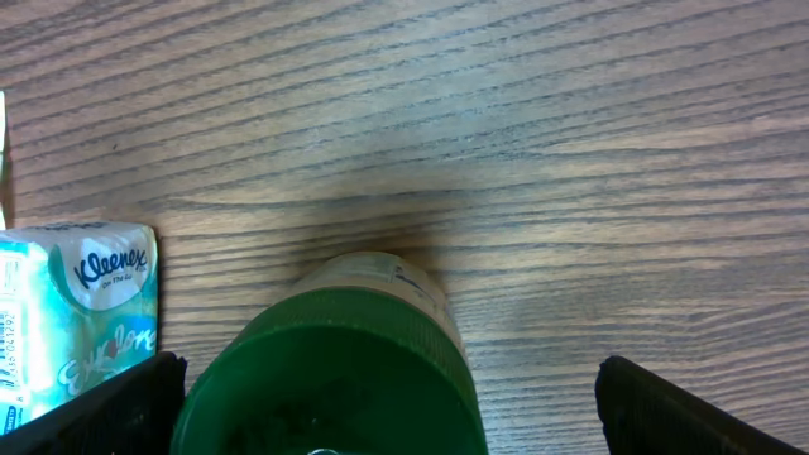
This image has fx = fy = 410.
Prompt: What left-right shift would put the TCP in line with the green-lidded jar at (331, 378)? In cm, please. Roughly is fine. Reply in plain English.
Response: The left/right displacement of the green-lidded jar at (331, 378) relative to the tool tip is 1 cm left.

